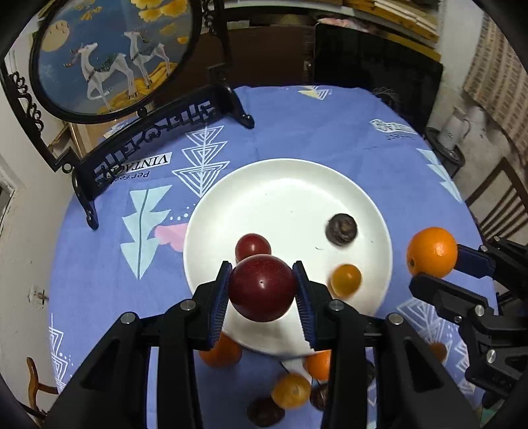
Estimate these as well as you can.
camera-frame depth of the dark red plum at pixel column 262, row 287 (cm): 9
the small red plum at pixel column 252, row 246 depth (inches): 8
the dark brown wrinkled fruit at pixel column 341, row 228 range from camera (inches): 9
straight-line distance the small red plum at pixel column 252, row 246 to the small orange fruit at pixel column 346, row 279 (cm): 11
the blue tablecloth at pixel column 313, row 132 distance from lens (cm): 38
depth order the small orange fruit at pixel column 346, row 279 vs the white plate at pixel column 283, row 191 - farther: white plate
